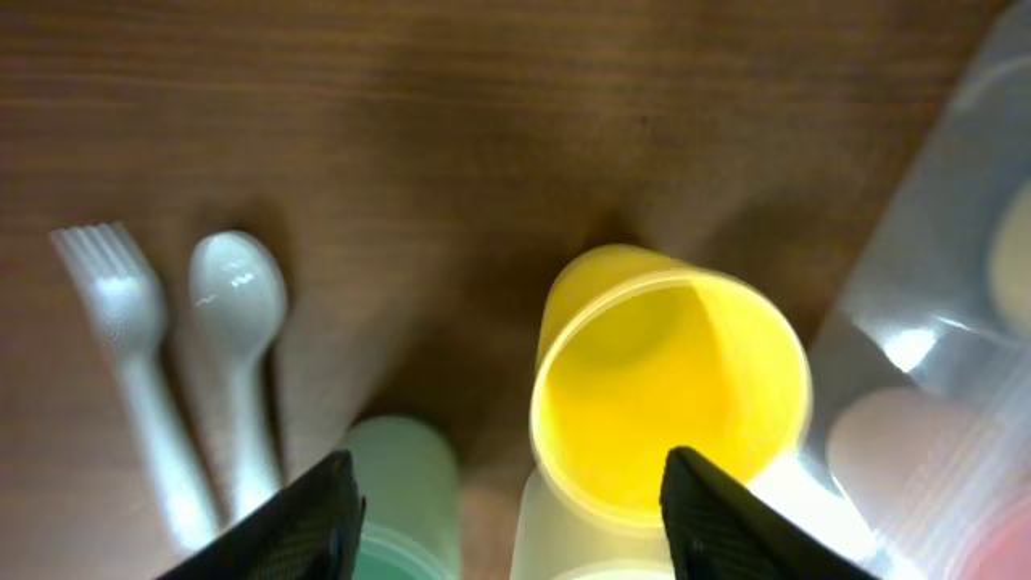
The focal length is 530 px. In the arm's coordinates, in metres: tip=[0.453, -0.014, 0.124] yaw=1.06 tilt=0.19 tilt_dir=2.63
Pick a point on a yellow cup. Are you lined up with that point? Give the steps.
Yellow cup: at (674, 368)
Where the gripper would land: (517, 289)
Offset right in the image: about 0.060 m
Offset up in the image: about -0.023 m
Image right, in the arm's axes = (cos(yaw), sin(yaw)) = (cos(1.06), sin(1.06)) = (0.489, 0.872)
Image up, in the arm's axes = (-sin(yaw), cos(yaw)) = (-0.872, 0.489)
Move = offset right * image right + offset up * image up = 0.060 * (0.489, 0.872) + (-0.023) * (-0.872, 0.489) = (0.049, 0.041) m
New position = tip + move = (0.453, -0.014) + (0.049, 0.041) = (0.502, 0.027) m
Length of the move = sqrt(0.049^2 + 0.041^2) = 0.064 m
Lined up (within 0.02 m)? 0.064 >= 0.02, so no
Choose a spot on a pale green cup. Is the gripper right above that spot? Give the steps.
Pale green cup: at (406, 466)
Where the gripper would land: (517, 289)
Offset right in the image: about -0.042 m
Offset up in the image: about -0.060 m
Image right, in the arm's axes = (cos(yaw), sin(yaw)) = (cos(1.06), sin(1.06)) = (0.489, 0.872)
Image up, in the arm's axes = (-sin(yaw), cos(yaw)) = (-0.872, 0.489)
Move = offset right * image right + offset up * image up = -0.042 * (0.489, 0.872) + (-0.060) * (-0.872, 0.489) = (0.032, -0.066) m
New position = tip + move = (0.453, -0.014) + (0.032, -0.066) = (0.485, -0.080) m
Length of the move = sqrt(0.032^2 + (-0.066)^2) = 0.073 m
Lined up (within 0.02 m)? 0.073 >= 0.02, so no
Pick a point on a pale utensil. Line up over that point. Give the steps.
Pale utensil: at (237, 289)
Where the gripper would land: (517, 289)
Offset right in the image: about -0.116 m
Offset up in the image: about 0.000 m
Image right, in the arm's axes = (cos(yaw), sin(yaw)) = (cos(1.06), sin(1.06)) = (0.489, 0.872)
Image up, in the arm's axes = (-sin(yaw), cos(yaw)) = (-0.872, 0.489)
Move = offset right * image right + offset up * image up = -0.116 * (0.489, 0.872) + 0.000 * (-0.872, 0.489) = (-0.057, -0.101) m
New position = tip + move = (0.453, -0.014) + (-0.057, -0.101) = (0.396, -0.115) m
Length of the move = sqrt((-0.057)^2 + (-0.101)^2) = 0.116 m
Lined up before moving (within 0.02 m)? 0.116 >= 0.02, so no
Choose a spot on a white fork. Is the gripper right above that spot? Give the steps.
White fork: at (105, 263)
Where the gripper would land: (517, 289)
Offset right in the image: about -0.169 m
Offset up in the image: about 0.012 m
Image right, in the arm's axes = (cos(yaw), sin(yaw)) = (cos(1.06), sin(1.06)) = (0.489, 0.872)
Image up, in the arm's axes = (-sin(yaw), cos(yaw)) = (-0.872, 0.489)
Move = offset right * image right + offset up * image up = -0.169 * (0.489, 0.872) + 0.012 * (-0.872, 0.489) = (-0.093, -0.141) m
New position = tip + move = (0.453, -0.014) + (-0.093, -0.141) = (0.360, -0.155) m
Length of the move = sqrt((-0.093)^2 + (-0.141)^2) = 0.169 m
Lined up (within 0.02 m)? 0.169 >= 0.02, so no
